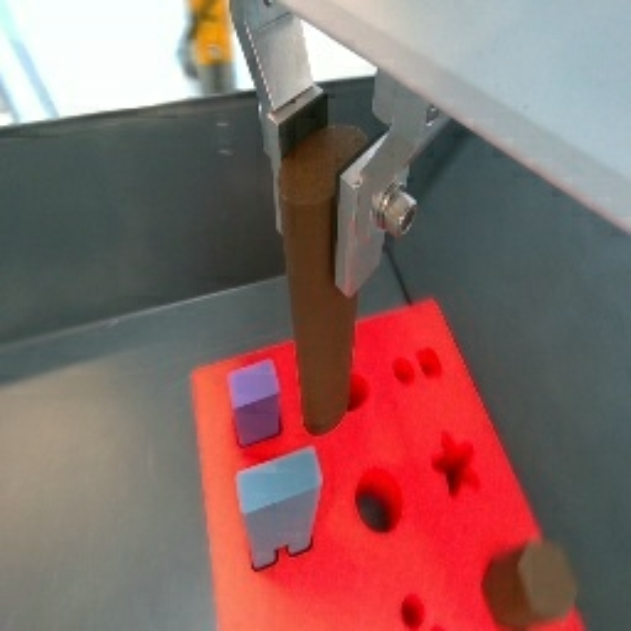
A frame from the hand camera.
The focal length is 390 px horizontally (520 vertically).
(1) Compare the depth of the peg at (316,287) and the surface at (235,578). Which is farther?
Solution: the surface at (235,578)
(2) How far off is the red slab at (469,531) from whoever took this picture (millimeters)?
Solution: 276 mm
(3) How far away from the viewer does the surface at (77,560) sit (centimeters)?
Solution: 29.5 cm
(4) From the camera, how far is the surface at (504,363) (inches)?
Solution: 13.6 in
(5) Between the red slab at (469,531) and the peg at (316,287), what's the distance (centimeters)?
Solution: 21.3 cm
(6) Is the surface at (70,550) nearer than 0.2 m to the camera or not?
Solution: no
